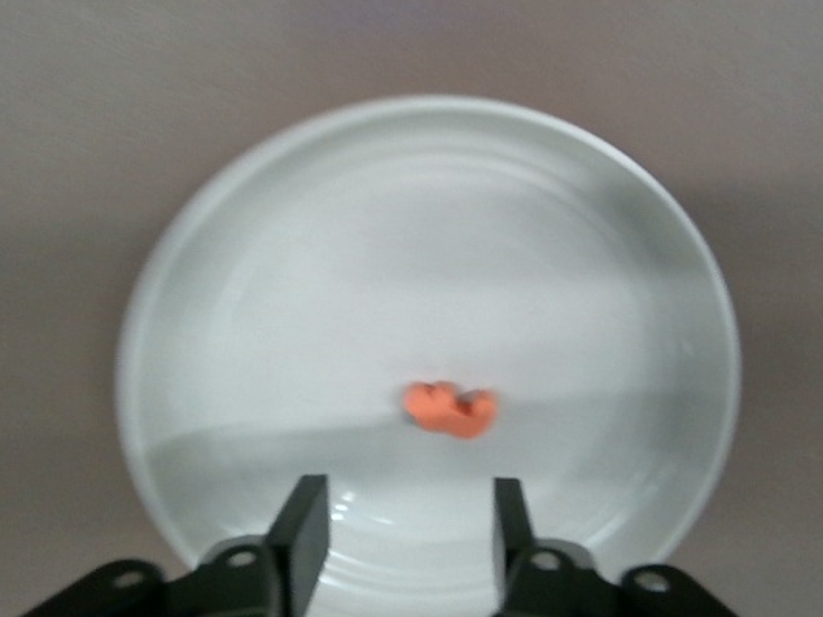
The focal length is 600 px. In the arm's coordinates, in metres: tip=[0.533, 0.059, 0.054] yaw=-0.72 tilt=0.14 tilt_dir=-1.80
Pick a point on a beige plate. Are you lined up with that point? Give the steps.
Beige plate: pixel (635, 246)
Going straight down, the gripper lands at: (410, 423)
Gap right in the picture: about 0.076 m
Gap up in the picture: about 0.065 m
Picture right, in the arm's axes = (cos(yaw), sin(yaw)) = (cos(-0.72), sin(-0.72)) = (0.752, -0.659)
Picture up, in the arm's axes = (-sin(yaw), cos(yaw)) = (0.659, 0.752)
Move = gap right * picture right + gap up * picture up = 0.076 * (0.752, -0.659) + 0.065 * (0.659, 0.752) = (0.100, -0.001) m
New position = tip + move = (0.533, 0.059) + (0.100, -0.001) = (0.633, 0.058) m
Length of the move = sqrt(0.100^2 + (-0.001)^2) = 0.100 m
Lined up (within 0.02 m)? 0.100 >= 0.02, so no
